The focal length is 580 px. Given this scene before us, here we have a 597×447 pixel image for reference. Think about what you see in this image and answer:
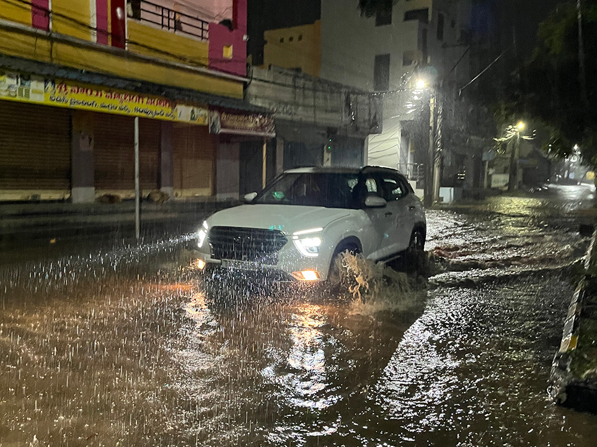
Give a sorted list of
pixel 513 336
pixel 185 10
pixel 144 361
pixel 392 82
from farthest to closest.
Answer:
pixel 392 82 > pixel 185 10 > pixel 513 336 > pixel 144 361

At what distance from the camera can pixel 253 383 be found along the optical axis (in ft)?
15.6

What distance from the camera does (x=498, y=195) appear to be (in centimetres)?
4054

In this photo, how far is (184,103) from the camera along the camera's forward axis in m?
14.5

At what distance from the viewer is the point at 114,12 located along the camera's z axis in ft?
48.6

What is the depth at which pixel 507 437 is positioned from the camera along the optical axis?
12.9 ft

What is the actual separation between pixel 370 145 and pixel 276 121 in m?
15.8

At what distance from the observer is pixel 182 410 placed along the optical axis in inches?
165

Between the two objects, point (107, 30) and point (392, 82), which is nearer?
point (107, 30)

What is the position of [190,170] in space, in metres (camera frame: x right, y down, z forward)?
(-3.49, -1.71, 18.61)

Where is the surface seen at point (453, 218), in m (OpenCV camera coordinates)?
(5.87, -0.17, 21.84)

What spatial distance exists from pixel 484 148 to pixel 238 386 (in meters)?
46.2

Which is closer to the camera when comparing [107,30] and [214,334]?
[214,334]

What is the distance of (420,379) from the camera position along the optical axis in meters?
5.02

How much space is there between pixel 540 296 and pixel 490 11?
141 ft

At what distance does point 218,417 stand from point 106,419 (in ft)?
2.56

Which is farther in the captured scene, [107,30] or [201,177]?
[201,177]

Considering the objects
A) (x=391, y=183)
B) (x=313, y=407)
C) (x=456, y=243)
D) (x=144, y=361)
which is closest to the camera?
(x=313, y=407)

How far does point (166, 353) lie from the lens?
5443 mm

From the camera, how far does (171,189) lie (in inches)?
693

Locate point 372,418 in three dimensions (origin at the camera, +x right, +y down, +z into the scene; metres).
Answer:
(0.54, 1.42, 4.18)

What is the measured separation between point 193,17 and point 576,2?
1045 cm

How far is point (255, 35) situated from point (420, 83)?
18344mm
